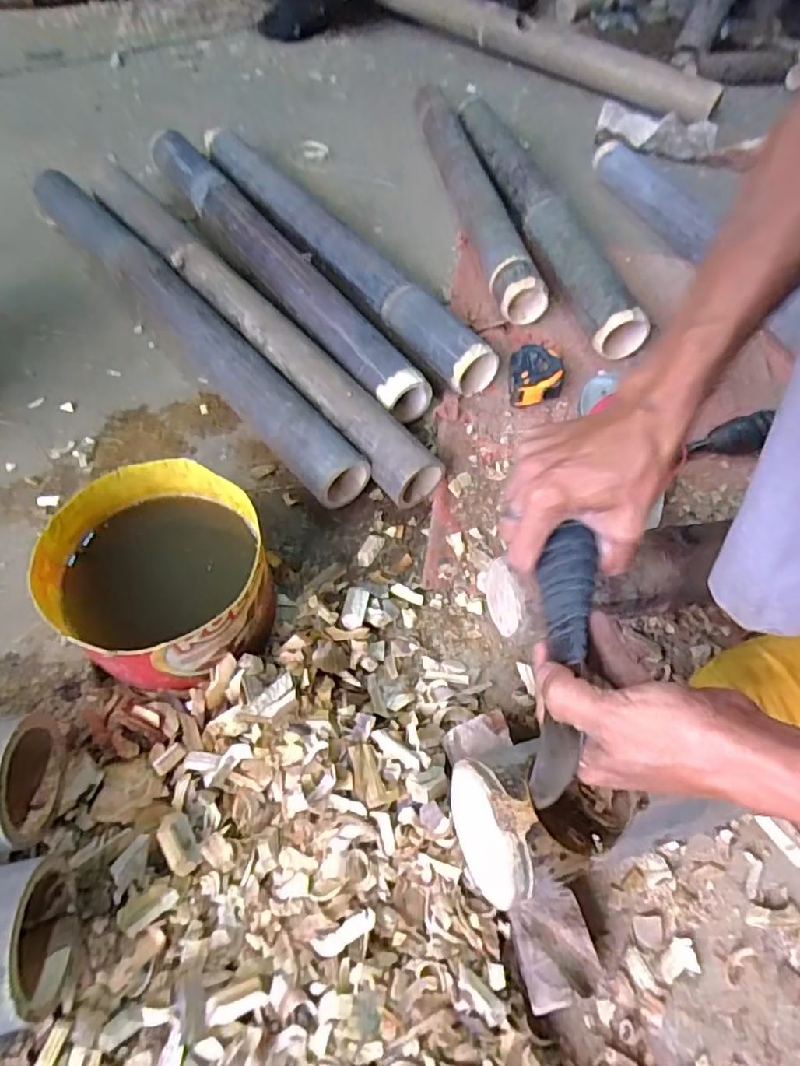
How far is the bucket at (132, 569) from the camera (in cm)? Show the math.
Endpoints: (28, 580), (273, 580)
Actual span: about 18.4 cm
Apparent span = 273 - 28 = 245 px
Focal length: about 580 px
Distance = focal length * actual span / apparent span = 580 * 18.4 / 245 = 43.6 cm
